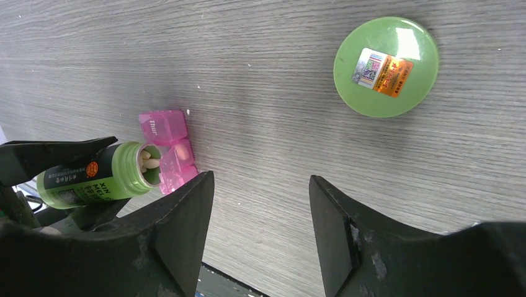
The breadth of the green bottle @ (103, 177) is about 39 millimetres.
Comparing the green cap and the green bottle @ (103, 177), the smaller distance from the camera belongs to the green cap.
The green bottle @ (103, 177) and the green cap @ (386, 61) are 221 millimetres apart.
